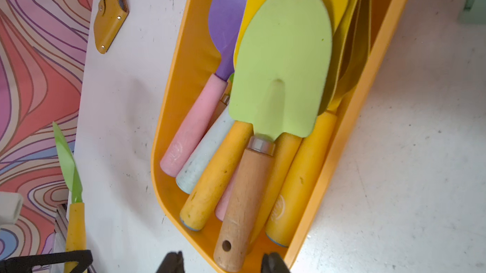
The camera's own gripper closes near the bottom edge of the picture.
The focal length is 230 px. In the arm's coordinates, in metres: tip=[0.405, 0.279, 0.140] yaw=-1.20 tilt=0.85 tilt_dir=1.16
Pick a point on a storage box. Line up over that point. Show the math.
Storage box: pixel (164, 127)
Going straight down, the gripper lands at: (300, 225)
Offset right in the image ≈ -0.142 m
Offset up in the image ≈ 0.069 m
Image right, in the arm's axes = (cos(yaw), sin(yaw)) = (cos(-1.20), sin(-1.20)) = (0.362, -0.932)
Image up, in the arm's axes = (-sin(yaw), cos(yaw)) = (0.932, 0.362)
Move = offset right × image right + offset up × image up = -0.142 × (0.362, -0.932) + 0.069 × (0.932, 0.362) = (0.013, 0.157) m
New position = tip + move = (0.405, 0.279) + (0.013, 0.157) = (0.418, 0.436) m
Length of the move = √(0.013² + 0.157²) = 0.158 m
Already lined up (within 0.02 m)? 0.158 ≥ 0.02, so no
